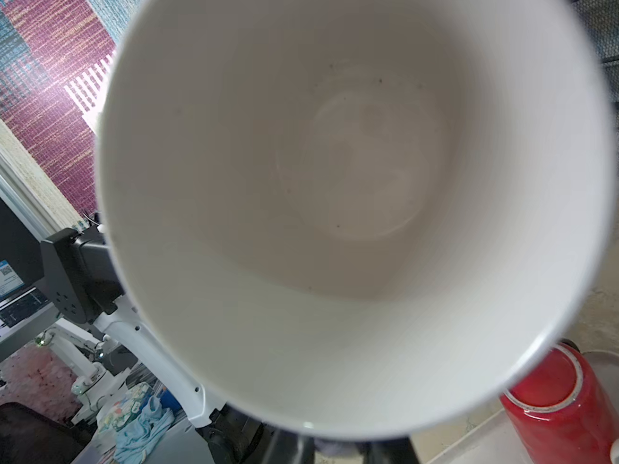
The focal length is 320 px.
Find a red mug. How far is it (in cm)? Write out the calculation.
Location: (563, 415)
Endpoints: (526, 448), (610, 402)
Size in pixels = √((610 - 526)² + (448 - 402)²) = 96 px
Physical size ≈ 8.2 cm
Distance = focal length × physical size / size in pixels = 320 × 8.2 / 96 = 27.3 cm
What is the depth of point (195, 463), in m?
0.614
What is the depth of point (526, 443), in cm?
30.0
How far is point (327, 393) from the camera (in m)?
0.067
